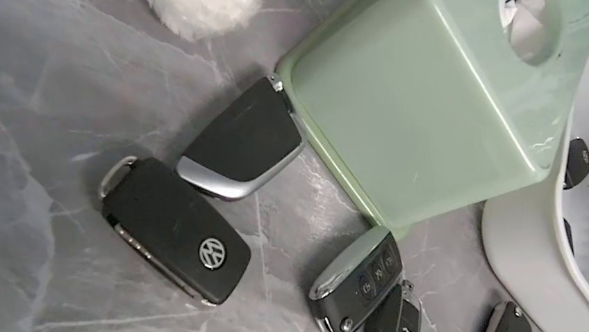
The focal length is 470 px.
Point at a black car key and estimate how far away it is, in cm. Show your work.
Pixel: (162, 217)
Endpoints: (147, 259), (201, 196)
Apparent size = sqrt((201 - 147)^2 + (259 - 196)^2) = 83 px
Physical size: about 3.3 cm
Distance = focal length * physical size / apparent size = 470 * 3.3 / 83 = 18.7 cm
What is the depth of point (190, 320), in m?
0.204
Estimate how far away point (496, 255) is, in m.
0.336
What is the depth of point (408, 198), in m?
0.258
